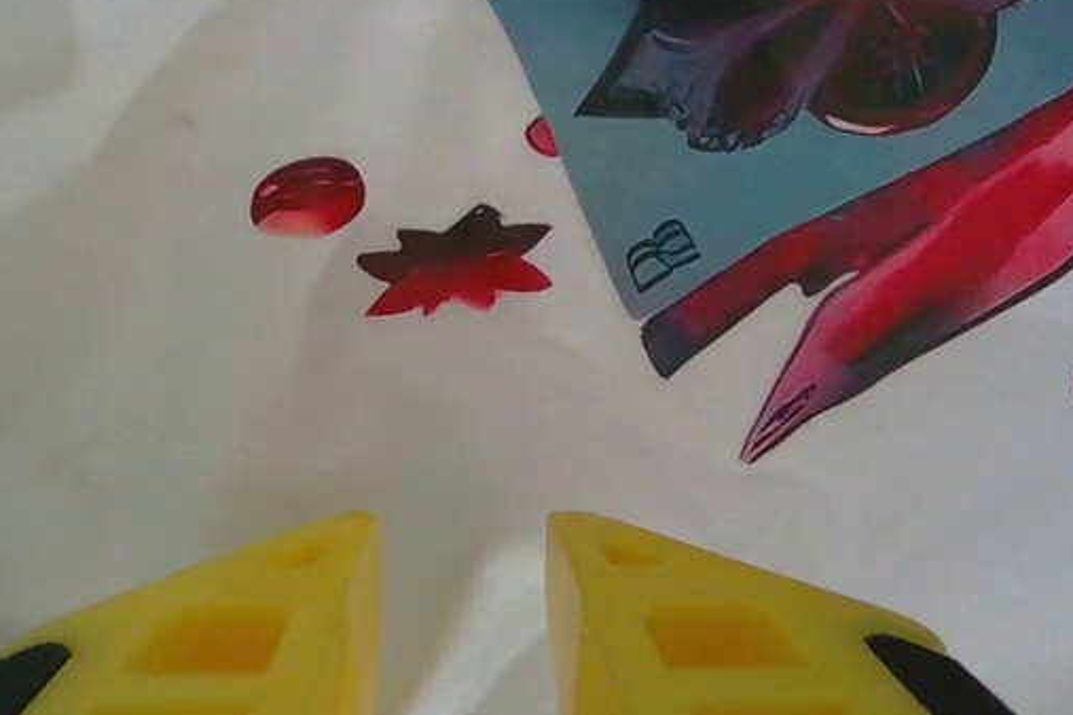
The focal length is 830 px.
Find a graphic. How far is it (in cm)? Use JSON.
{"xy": [473, 261], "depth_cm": 11.8}
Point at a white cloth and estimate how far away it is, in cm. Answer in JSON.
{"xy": [85, 7], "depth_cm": 10.5}
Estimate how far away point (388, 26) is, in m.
0.11
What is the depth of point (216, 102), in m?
0.11
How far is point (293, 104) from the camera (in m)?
0.11
